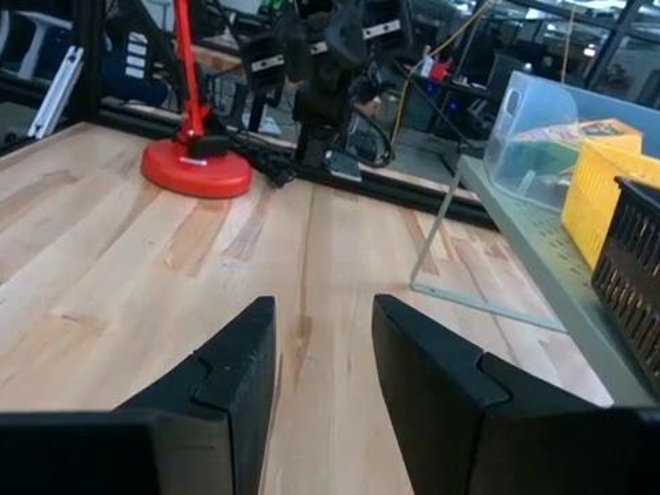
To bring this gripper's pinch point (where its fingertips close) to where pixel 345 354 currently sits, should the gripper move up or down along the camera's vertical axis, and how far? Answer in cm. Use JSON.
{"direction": "down", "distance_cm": 7.1}

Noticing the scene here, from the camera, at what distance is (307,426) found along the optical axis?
0.301 metres

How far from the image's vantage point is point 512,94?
38.6 centimetres

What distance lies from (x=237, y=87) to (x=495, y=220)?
148.1cm

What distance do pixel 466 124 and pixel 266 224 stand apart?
3.705m

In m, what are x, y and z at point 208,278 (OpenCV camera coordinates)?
(-0.114, 0.029, 0.410)

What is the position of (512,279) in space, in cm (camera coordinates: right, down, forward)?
(23.5, 4.2, 60.1)

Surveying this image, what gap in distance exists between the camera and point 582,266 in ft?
0.871

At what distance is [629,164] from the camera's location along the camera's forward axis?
31.9 centimetres

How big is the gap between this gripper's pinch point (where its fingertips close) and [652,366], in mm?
136

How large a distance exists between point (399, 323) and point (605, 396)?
0.430 m

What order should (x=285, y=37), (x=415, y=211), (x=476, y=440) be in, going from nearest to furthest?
(x=476, y=440) → (x=285, y=37) → (x=415, y=211)

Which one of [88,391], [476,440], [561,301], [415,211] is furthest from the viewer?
[415,211]

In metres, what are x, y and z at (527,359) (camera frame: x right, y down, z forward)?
(0.188, 0.108, 0.446)

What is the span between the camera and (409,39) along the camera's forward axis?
0.492 m

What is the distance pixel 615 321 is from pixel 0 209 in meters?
0.487

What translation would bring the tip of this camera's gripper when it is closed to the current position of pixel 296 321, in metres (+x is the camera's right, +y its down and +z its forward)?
(-0.032, 0.047, 0.285)

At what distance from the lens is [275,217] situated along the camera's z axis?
22.08 inches

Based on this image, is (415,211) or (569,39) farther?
(569,39)

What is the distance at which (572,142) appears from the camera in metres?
0.334

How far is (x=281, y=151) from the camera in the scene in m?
0.696

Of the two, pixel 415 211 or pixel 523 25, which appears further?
pixel 523 25

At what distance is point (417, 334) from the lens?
0.280ft

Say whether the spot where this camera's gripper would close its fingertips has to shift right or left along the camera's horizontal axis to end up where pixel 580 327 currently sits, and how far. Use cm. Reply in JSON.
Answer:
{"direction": "right", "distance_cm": 11.1}

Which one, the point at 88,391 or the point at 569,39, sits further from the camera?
the point at 569,39

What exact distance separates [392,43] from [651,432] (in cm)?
52.0

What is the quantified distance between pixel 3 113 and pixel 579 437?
31.31 inches
